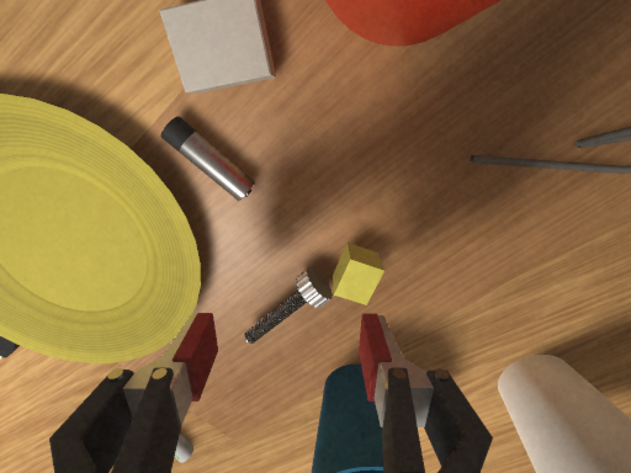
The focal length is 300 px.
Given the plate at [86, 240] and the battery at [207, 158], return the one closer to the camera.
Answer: The battery
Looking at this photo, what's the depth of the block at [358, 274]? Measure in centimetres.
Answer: 17.0 cm
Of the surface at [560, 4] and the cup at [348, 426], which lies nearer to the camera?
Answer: The surface at [560, 4]
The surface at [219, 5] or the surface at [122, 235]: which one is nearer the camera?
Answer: The surface at [219, 5]
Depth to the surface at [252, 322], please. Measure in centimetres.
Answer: 21.4 cm
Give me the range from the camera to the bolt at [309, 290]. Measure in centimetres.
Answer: 17.5 cm
